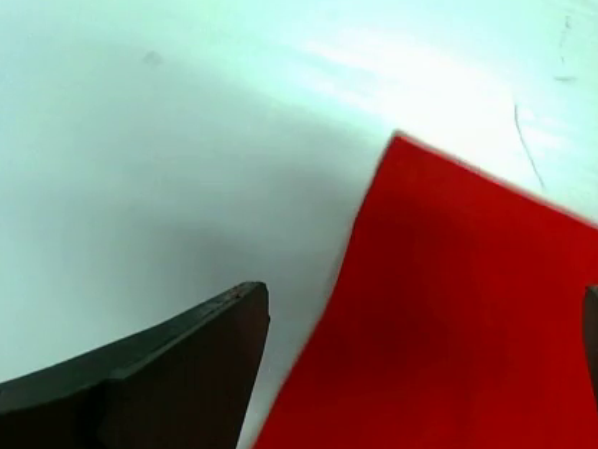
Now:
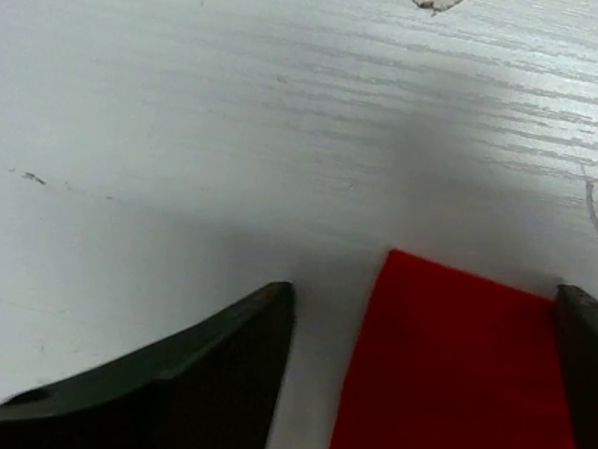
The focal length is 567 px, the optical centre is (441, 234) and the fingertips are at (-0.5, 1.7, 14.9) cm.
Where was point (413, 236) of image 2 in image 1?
[410, 126]
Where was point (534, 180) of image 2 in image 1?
[484, 99]
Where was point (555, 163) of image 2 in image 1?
[497, 90]
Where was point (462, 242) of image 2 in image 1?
[440, 133]
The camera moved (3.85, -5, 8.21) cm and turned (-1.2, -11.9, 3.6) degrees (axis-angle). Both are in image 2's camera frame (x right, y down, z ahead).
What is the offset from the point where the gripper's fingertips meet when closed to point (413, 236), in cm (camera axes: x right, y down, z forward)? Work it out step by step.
Match in image 1: (410, 126)
Lens distortion: small
Without the rotation = (410, 126) rotated by (1.2, 11.9, -3.6) degrees = (521, 111)
Shift in y = 111 - 236 = -125 px
Pixels from centre = 111 - 234 = -123 px
Depth = (focal length · move down - pixels from centre · move ahead) / shift = (567 · (-5) - (-123) · 8.21) / (-125) = (-2835 - (-1009.83)) / (-125) = -1825.17 / (-125) = 14.6 cm
Right of the camera = (x - centre x) · depth / focal length = (413 - 441) · 14.6 / 567 = -0.7 cm
Down from the camera = (y - centre y) · depth / focal length = (236 - 234) · 14.6 / 567 = 0.1 cm
Offset = (right, down, depth) - fingertips = (-0.7, 0.1, 14.6) - (-0.5, 1.7, 14.9) = (-0.2, -1.6, -0.3) cm
Between the fingers? maybe
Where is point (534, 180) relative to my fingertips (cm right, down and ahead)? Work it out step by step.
Match in image 1: (484, 99)
Lens distortion: small
Without the rotation = (484, 99) rotated by (1.2, 11.9, -3.6) degrees = (597, 75)
Shift in y = 75 - 180 = -105 px
Pixels from centre = 75 - 234 = -159 px
Depth = (focal length · move down - pixels from centre · move ahead) / shift = (567 · (-5) - (-159) · 8.21) / (-105) = (-2835 - (-1305.39)) / (-105) = -1529.61 / (-105) = 14.6 cm
Right of the camera = (x - centre x) · depth / focal length = (534 - 441) · 14.6 / 567 = 2.4 cm
Down from the camera = (y - centre y) · depth / focal length = (180 - 234) · 14.6 / 567 = -1.4 cm
Offset = (right, down, depth) - fingertips = (2.4, -1.4, 14.6) - (-0.5, 1.7, 14.9) = (2.9, -3.1, -0.3) cm
Between the fingers? no
